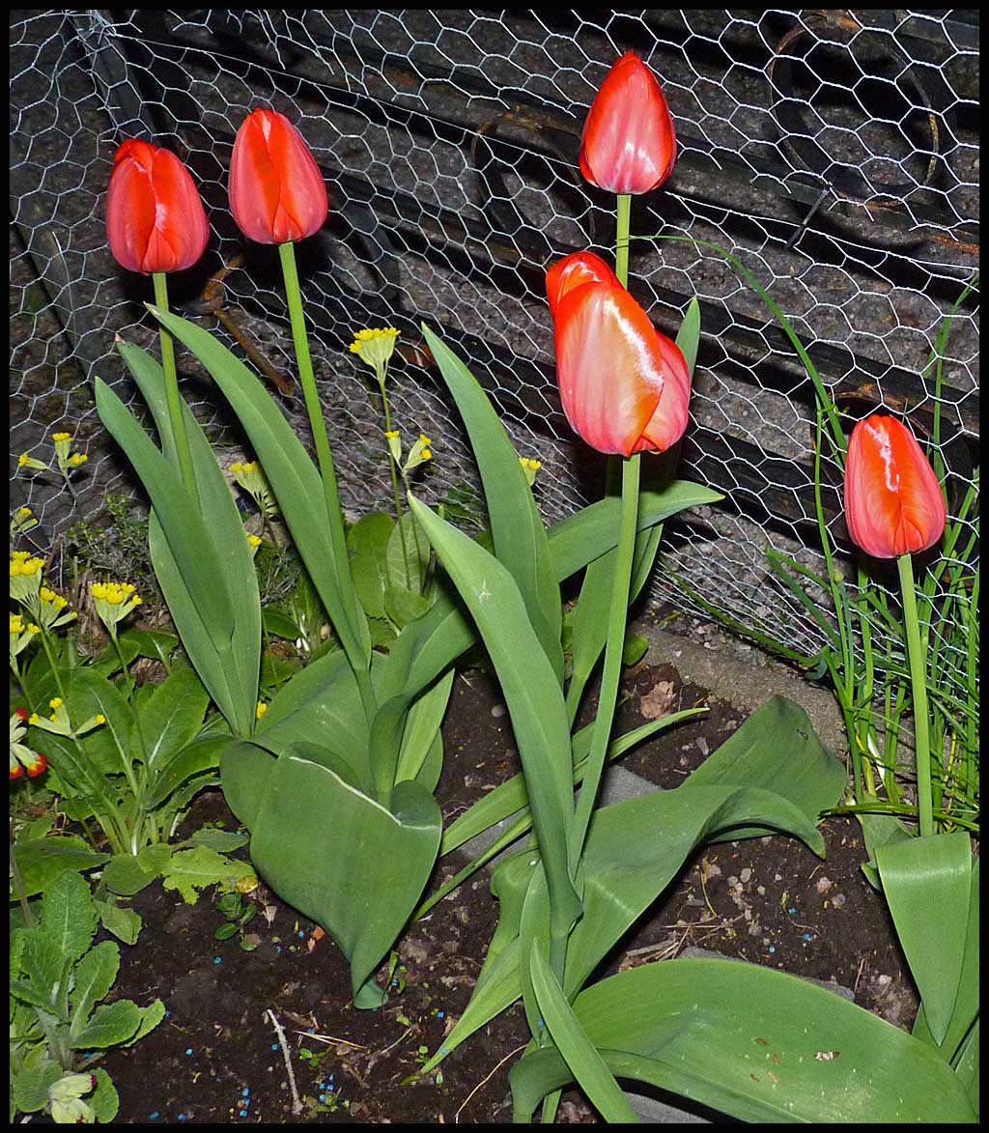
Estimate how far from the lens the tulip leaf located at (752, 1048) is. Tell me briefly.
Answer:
Close to 79.5 cm.
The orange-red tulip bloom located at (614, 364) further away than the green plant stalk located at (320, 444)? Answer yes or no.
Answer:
No.
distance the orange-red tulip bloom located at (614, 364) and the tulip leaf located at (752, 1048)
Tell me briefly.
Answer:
Approximately 33.9 cm.
